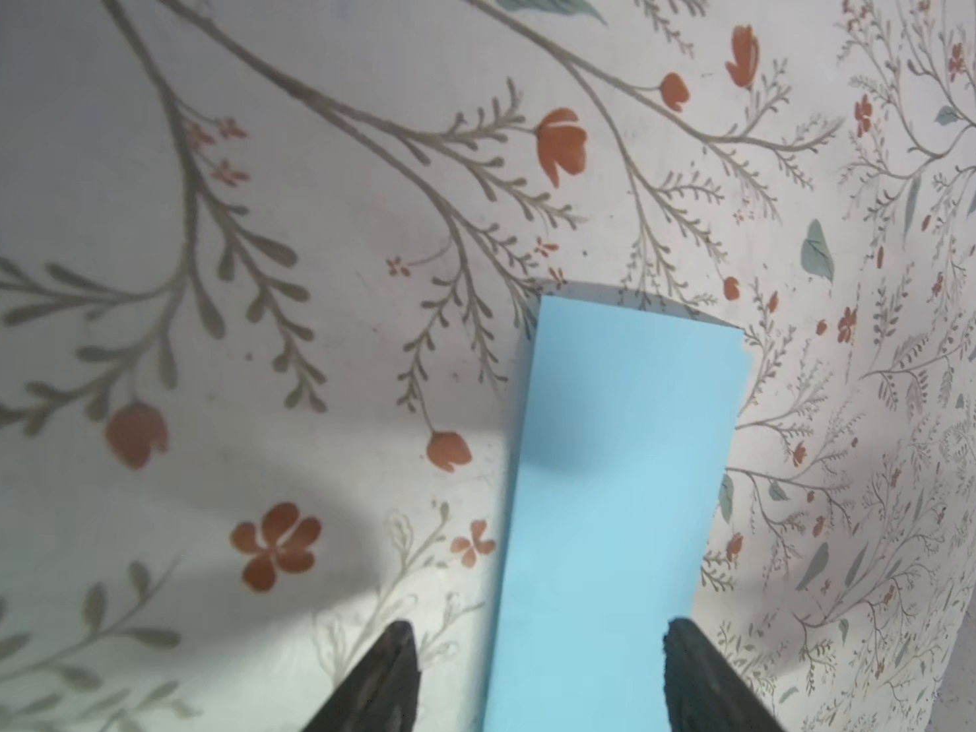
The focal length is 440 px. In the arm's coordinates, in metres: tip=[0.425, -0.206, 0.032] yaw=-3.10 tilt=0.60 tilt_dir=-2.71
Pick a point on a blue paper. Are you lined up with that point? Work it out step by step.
Blue paper: at (637, 381)
Where the gripper would land if lowered straight down: (478, 568)
Offset right in the picture: about 0.051 m
Offset up in the picture: about 0.043 m
Picture right, in the arm's axes = (cos(yaw), sin(yaw)) = (cos(-3.10), sin(-3.10)) = (-0.999, -0.042)
Picture up, in the arm's axes = (-sin(yaw), cos(yaw)) = (0.042, -0.999)
Move = offset right * picture right + offset up * picture up = 0.051 * (-0.999, -0.042) + 0.043 * (0.042, -0.999) = (-0.049, -0.045) m
Target = tip + move = (0.425, -0.206) + (-0.049, -0.045) = (0.376, -0.251) m
Distance to move = sqrt((-0.049)^2 + (-0.045)^2) = 0.067 m
Lined up (within 0.02 m)? 0.067 >= 0.02, so no
